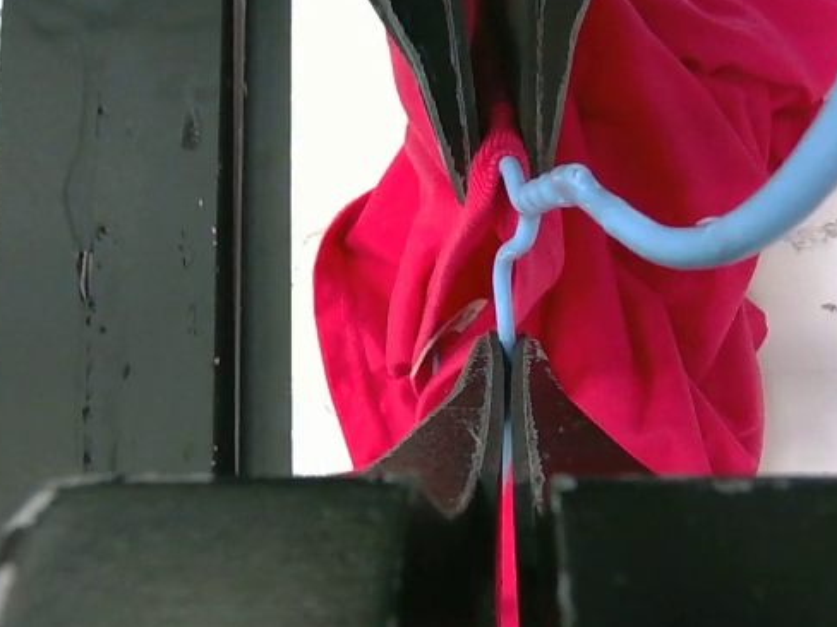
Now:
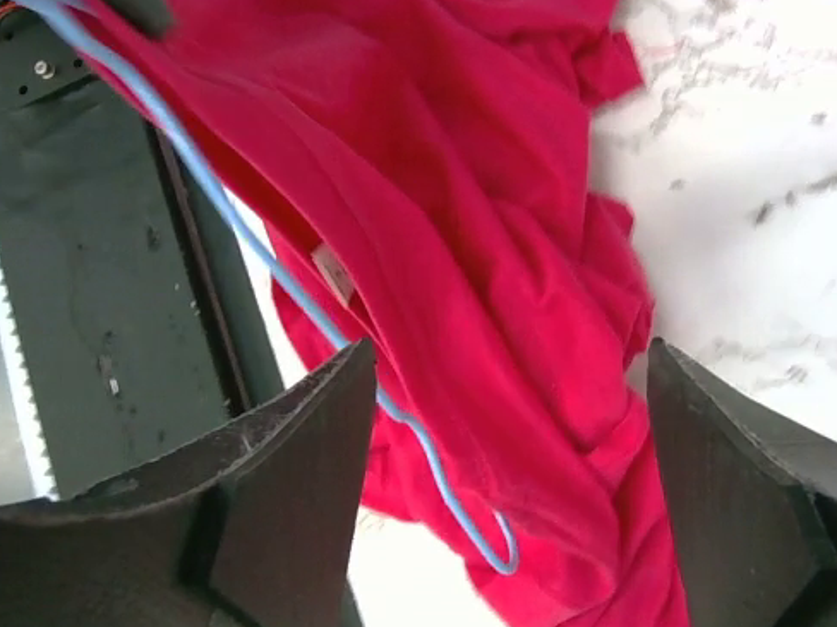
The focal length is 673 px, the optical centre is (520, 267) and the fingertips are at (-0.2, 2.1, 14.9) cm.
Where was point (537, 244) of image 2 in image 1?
[662, 354]
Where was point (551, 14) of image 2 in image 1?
[774, 61]
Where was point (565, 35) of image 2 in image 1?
[776, 88]
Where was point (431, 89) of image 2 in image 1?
[590, 106]
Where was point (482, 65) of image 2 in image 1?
[674, 94]
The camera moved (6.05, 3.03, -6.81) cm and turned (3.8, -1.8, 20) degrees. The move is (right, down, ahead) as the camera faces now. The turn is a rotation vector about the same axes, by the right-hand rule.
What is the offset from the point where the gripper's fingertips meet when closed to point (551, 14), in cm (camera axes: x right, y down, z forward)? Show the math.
In image 1: (774, 61)
Lens distortion: small
With the camera's turn undone = (774, 61) rotated by (-3.8, 1.8, -20) degrees = (715, 30)
Parallax in x = 715 - 551 = 164 px
Pixels from centre = 715 - 520 = 195 px
Depth = (focal length × move right - pixels from centre × move ahead) / parallax = (673 × 6.05 - 195 × (-6.81)) / 164 = (4071.65 - (-1327.95)) / 164 = 5399.6 / 164 = 32.9 cm
Right of the camera = (x - centre x) × depth / focal length = (551 - 520) × 32.9 / 673 = 1.5 cm
Down from the camera = (y - centre y) × depth / focal length = (14 - 267) × 32.9 / 673 = -12.4 cm
Offset = (right, down, depth) - fingertips = (1.5, -12.4, 32.9) - (-0.2, 2.1, 14.9) = (1.7, -14.5, 18.0) cm
If I closed now, would that point be between the fingertips? no
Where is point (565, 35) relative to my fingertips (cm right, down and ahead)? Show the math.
In image 1: (776, 88)
Lens distortion: small
With the camera's turn undone = (776, 88) rotated by (-3.8, 1.8, -20) degrees = (726, 53)
Parallax in x = 726 - 565 = 161 px
Pixels from centre = 726 - 520 = 206 px
Depth = (focal length × move right - pixels from centre × move ahead) / parallax = (673 × 6.05 - 206 × (-6.81)) / 161 = (4071.65 - (-1402.86)) / 161 = 5474.51 / 161 = 34.0 cm
Right of the camera = (x - centre x) × depth / focal length = (565 - 520) × 34.0 / 673 = 2.3 cm
Down from the camera = (y - centre y) × depth / focal length = (35 - 267) × 34.0 / 673 = -11.7 cm
Offset = (right, down, depth) - fingertips = (2.3, -11.7, 34.0) - (-0.2, 2.1, 14.9) = (2.5, -13.8, 19.1) cm
If I closed now, would that point be between the fingertips? no
